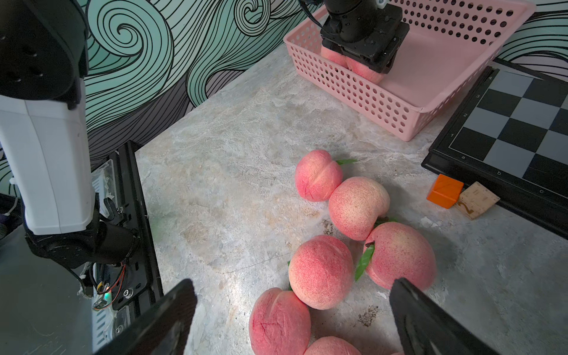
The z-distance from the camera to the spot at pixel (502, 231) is 25.2 centimeters.
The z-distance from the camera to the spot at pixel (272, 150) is 41.2 centimeters.
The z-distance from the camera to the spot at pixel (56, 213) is 25.4 centimeters.
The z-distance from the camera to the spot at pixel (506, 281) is 23.1 centimeters.
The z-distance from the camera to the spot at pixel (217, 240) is 35.3 centimeters.
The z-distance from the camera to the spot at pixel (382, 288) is 26.1 centimeters.
